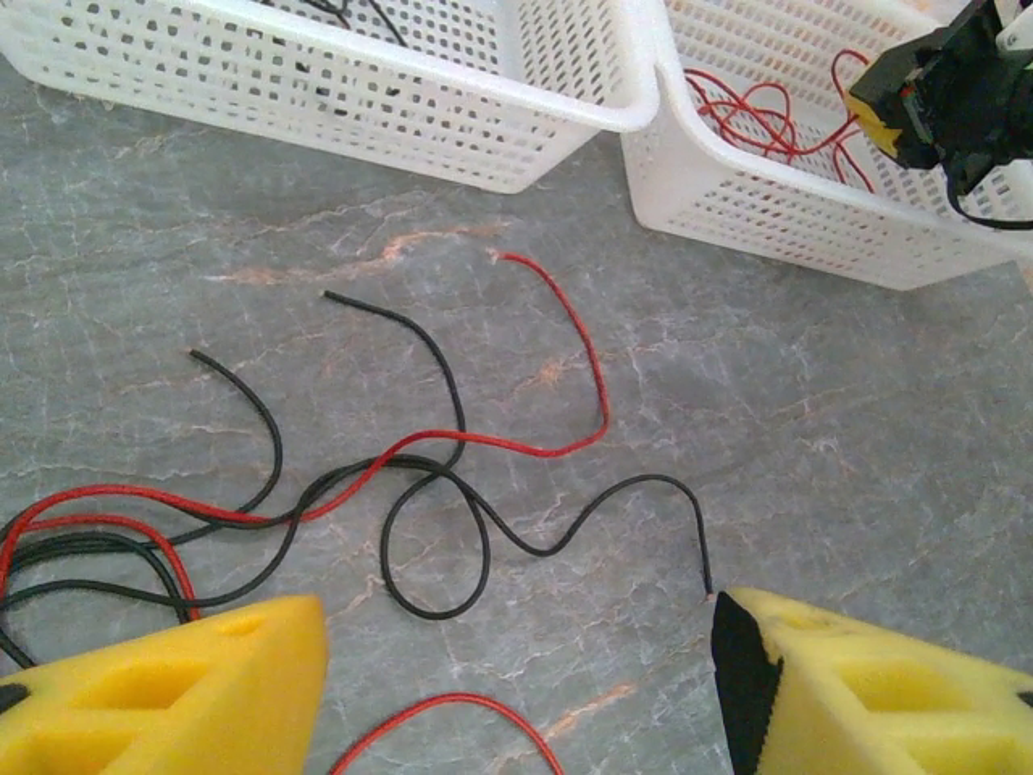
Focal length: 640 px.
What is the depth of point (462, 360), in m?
0.345
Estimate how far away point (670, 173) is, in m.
0.389
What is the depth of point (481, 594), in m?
0.296
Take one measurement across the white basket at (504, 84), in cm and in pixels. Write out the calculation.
Physical size ≈ 29.0 cm
Edge pixels: (91, 96), (657, 96)
Size in pixels = 657 − 91 = 566 px
